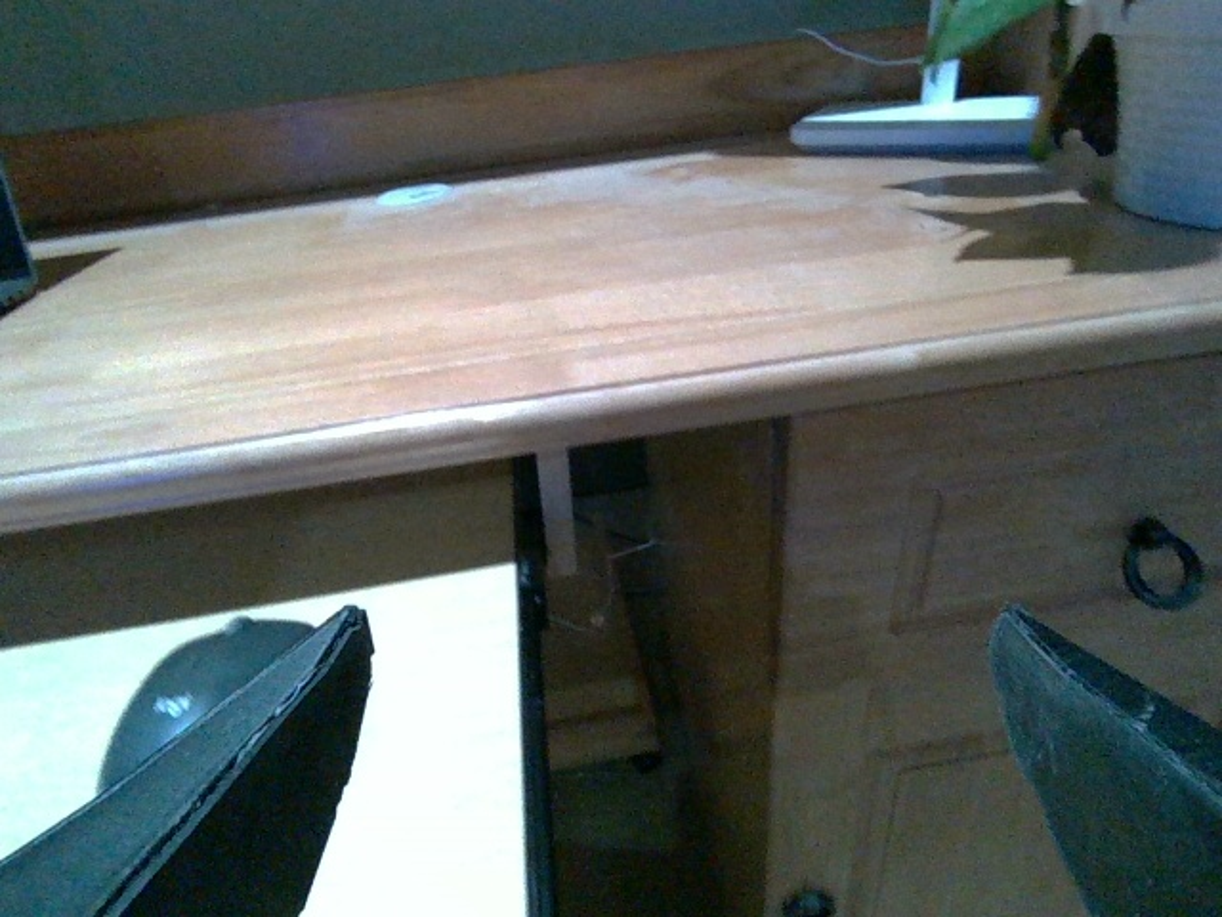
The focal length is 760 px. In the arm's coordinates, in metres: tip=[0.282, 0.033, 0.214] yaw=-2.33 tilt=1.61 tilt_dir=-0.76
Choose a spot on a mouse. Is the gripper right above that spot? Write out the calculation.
Mouse: pixel (188, 698)
Spot straight below the gripper: (700, 906)
Error right in the image ≈ -0.155 m
Error up in the image ≈ 0.096 m
Image right, in the arm's axes = (cos(yaw), sin(yaw)) = (cos(-2.33), sin(-2.33)) = (-0.688, -0.725)
Image up, in the arm's axes = (-sin(yaw), cos(yaw)) = (0.725, -0.688)
Move = error right × image right + error up × image up = -0.155 × (-0.688, -0.725) + 0.096 × (0.725, -0.688) = (0.176, 0.046) m
New position = tip + move = (0.282, 0.033) + (0.176, 0.046) = (0.458, 0.079) m
Distance to move = √(0.176² + 0.046²) = 0.182 m
Lined up (within 0.02 m)? 0.182 ≥ 0.02, so no
